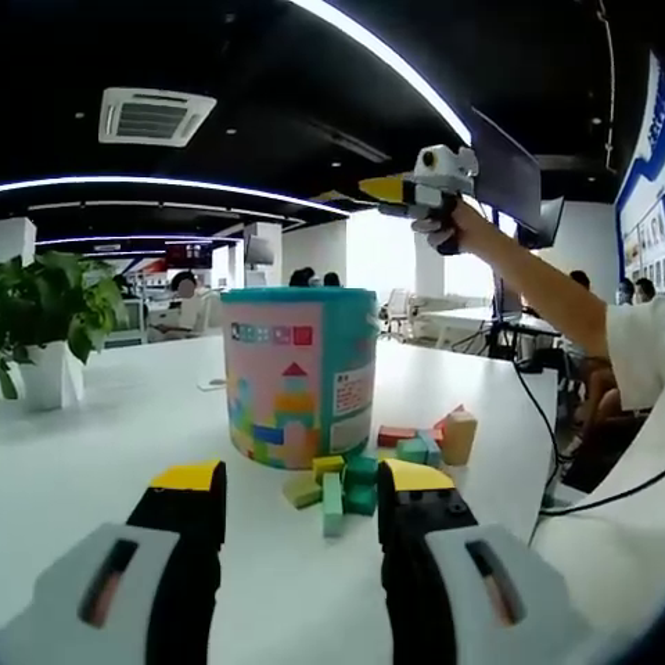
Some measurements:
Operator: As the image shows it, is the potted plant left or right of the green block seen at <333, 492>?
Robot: left
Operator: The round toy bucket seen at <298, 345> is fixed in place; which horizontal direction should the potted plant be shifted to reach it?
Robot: right
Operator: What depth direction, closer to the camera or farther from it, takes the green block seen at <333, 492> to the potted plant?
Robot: farther
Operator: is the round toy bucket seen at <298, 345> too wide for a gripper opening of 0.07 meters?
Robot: yes
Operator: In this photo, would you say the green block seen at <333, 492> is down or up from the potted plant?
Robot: down
